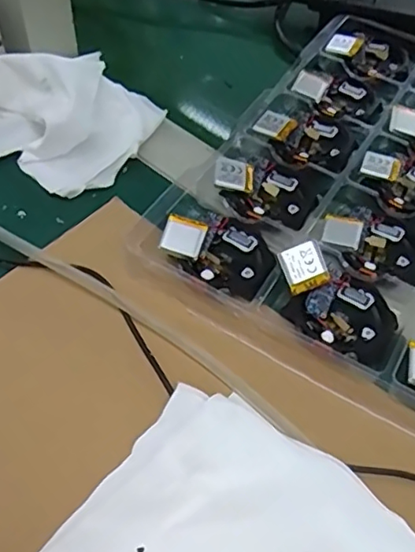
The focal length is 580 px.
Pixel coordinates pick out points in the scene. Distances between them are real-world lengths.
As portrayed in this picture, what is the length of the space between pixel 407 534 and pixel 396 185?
0.685ft

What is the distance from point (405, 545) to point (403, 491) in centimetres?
2.2

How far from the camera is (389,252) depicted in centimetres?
33.0

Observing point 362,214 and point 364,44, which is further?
point 364,44

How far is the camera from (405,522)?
0.233 m

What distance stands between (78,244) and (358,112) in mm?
220

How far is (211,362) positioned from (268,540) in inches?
3.38

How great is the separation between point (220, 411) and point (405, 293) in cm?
12.8

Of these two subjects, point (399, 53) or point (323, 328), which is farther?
point (399, 53)

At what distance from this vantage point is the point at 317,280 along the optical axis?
29.5cm

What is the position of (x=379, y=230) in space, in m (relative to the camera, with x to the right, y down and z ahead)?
(0.100, -0.027, 0.336)

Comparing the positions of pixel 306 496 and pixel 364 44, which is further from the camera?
pixel 364 44

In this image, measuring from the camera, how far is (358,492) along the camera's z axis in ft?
0.777

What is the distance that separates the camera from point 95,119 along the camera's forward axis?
36.7 cm

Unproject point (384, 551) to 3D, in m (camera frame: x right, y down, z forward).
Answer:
(0.070, 0.109, 0.225)

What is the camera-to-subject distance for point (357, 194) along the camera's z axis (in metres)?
0.344

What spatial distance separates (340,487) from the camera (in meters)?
0.237

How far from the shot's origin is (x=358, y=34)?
0.454 meters

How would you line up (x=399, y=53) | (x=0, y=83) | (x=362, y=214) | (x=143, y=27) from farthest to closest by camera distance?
(x=143, y=27)
(x=399, y=53)
(x=0, y=83)
(x=362, y=214)

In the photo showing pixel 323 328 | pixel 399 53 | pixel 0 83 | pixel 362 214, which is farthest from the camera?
pixel 399 53

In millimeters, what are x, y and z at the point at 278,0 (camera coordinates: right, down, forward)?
(60, -234, 497)

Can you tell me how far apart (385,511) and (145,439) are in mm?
105

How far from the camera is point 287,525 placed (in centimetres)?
23.0
